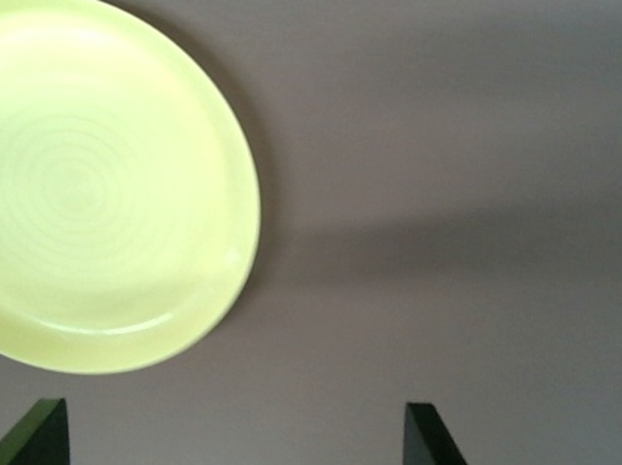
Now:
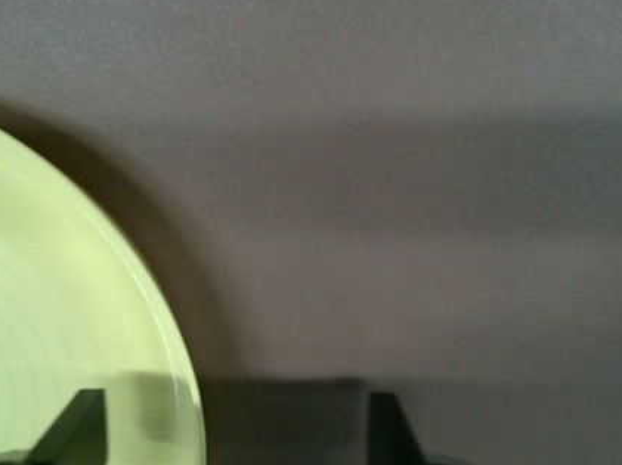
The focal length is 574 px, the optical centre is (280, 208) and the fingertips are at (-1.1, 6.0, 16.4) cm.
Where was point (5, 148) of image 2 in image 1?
[127, 29]
